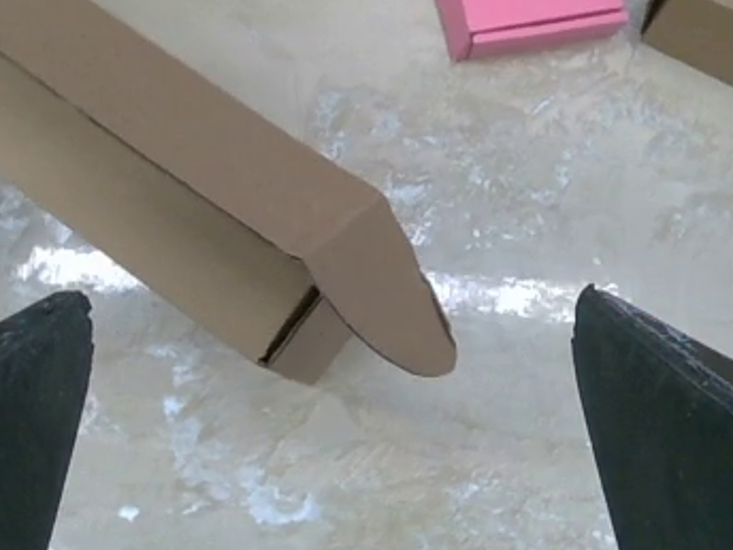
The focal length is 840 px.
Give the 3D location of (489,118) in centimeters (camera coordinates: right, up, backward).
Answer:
(6.4, 8.3, -43.9)

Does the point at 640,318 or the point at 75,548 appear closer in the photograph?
the point at 640,318

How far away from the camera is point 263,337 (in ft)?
0.792

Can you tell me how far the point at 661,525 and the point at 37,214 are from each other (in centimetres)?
38.9

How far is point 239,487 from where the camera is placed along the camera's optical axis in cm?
41.0

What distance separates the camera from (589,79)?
0.442 m

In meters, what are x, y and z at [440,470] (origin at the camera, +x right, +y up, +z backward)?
(0.035, -0.093, -0.411)

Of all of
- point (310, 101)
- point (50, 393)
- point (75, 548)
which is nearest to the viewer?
point (50, 393)

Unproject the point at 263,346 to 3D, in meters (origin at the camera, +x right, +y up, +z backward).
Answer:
(-0.030, -0.020, -0.241)

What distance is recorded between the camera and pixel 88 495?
16.14 inches

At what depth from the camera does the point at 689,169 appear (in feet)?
1.421

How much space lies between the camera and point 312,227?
0.716 ft

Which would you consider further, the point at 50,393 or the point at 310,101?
the point at 310,101

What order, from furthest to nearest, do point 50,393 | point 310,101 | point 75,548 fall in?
point 310,101, point 75,548, point 50,393

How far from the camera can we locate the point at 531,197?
0.432m

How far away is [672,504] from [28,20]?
210 millimetres

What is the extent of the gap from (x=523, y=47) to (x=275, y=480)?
0.253 meters

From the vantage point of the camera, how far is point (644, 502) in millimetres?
119

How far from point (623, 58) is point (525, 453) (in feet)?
0.694

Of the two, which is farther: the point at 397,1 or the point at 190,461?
the point at 397,1

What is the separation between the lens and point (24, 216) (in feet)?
1.419

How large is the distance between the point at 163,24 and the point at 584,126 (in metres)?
0.234

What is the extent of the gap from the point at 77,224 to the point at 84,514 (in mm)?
213
